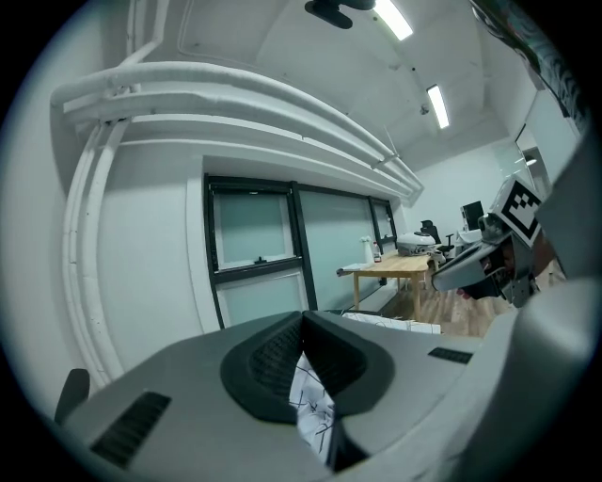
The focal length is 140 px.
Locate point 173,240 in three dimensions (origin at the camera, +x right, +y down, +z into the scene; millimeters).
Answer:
(-737, 12, 676)

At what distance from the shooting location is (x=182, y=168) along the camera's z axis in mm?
738

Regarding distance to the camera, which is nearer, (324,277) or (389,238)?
(324,277)

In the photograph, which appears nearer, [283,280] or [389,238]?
[283,280]

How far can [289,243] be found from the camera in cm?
148.1

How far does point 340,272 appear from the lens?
1.337 m

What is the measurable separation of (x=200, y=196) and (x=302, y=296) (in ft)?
4.232

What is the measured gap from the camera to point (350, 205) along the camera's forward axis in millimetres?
2136

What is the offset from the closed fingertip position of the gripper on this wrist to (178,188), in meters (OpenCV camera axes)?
(-0.778, -0.372, 0.608)

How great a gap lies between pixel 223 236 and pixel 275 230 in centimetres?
49.9

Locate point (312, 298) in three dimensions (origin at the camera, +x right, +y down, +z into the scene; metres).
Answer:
(0.144, 0.630, 1.411)

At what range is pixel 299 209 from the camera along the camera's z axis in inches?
58.54

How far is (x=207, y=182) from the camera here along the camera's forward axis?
103.6cm

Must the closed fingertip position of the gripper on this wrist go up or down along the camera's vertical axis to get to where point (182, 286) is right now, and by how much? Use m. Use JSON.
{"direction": "down", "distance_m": 0.226}

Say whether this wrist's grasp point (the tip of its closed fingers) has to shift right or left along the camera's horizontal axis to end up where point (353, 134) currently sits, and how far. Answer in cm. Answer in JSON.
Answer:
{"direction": "right", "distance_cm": 49.3}

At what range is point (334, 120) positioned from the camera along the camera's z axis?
926 mm

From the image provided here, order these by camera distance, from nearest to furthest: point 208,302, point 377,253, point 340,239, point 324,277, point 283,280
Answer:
point 208,302 < point 377,253 < point 283,280 < point 324,277 < point 340,239

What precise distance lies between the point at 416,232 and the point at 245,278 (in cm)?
177.4

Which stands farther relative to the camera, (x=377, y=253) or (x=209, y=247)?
(x=377, y=253)

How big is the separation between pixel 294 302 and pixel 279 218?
0.887 m

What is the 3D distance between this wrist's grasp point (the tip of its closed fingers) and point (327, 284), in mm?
1634

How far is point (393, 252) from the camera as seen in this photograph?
1.717 meters

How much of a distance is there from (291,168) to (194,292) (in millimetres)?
1237

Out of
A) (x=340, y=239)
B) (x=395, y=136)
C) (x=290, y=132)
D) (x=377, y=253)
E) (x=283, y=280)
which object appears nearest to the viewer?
(x=290, y=132)

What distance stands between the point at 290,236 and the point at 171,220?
3.478 ft

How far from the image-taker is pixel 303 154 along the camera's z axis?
1.322 metres

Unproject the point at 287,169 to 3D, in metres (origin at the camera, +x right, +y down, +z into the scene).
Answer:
(-0.109, -0.649, 1.261)
